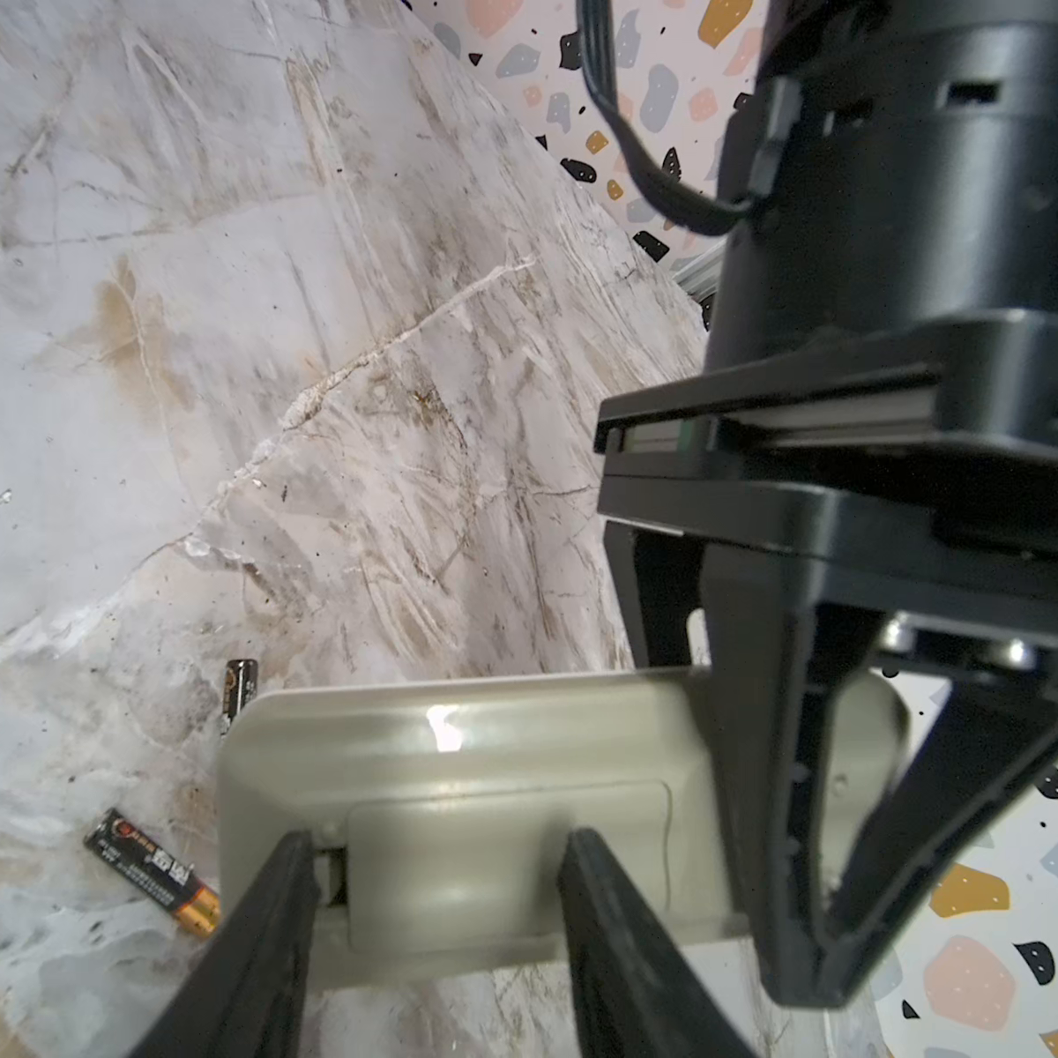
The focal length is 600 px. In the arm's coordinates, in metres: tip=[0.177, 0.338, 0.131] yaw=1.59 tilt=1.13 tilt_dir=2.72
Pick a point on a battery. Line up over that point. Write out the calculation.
Battery: pixel (141, 861)
Spot straight below the gripper: (429, 862)
Error right in the picture ≈ -0.009 m
Error up in the picture ≈ 0.000 m
Picture right, in the arm's axes = (cos(yaw), sin(yaw)) = (cos(1.59), sin(1.59)) = (-0.019, 1.000)
Picture up, in the arm's axes = (-sin(yaw), cos(yaw)) = (-1.000, -0.019)
Move = error right * picture right + error up * picture up = -0.009 * (-0.019, 1.000) + 0.000 * (-1.000, -0.019) = (0.000, -0.009) m
Target = tip + move = (0.177, 0.338) + (0.000, -0.009) = (0.177, 0.329) m
Distance to move = sqrt(0.000^2 + (-0.009)^2) = 0.009 m
Lined up before moving (within 0.02 m)? 0.009 < 0.02, so yes
